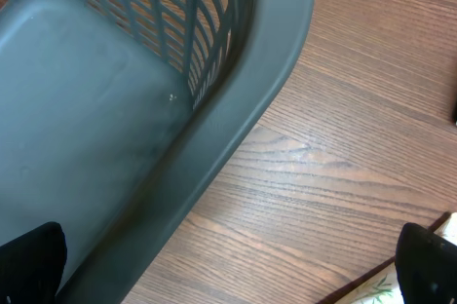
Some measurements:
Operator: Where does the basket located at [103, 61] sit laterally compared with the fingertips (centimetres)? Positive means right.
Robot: -14.0
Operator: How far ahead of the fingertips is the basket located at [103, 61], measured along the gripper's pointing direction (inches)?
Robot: 11.2
